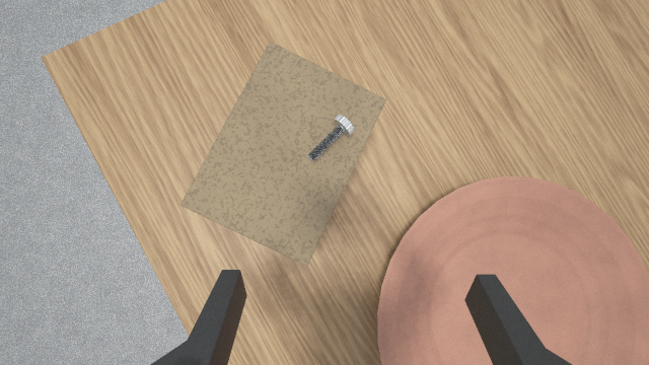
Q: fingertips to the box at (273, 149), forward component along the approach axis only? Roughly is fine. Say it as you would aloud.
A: ninety-three millimetres
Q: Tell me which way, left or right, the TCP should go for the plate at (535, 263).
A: right
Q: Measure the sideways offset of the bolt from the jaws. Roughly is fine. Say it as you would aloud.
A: left four millimetres
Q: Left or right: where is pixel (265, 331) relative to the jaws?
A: left
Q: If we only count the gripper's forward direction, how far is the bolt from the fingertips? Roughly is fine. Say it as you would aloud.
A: ninety-six millimetres
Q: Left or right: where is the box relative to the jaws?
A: left
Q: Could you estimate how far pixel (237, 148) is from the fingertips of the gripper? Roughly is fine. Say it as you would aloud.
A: one hundred fourteen millimetres
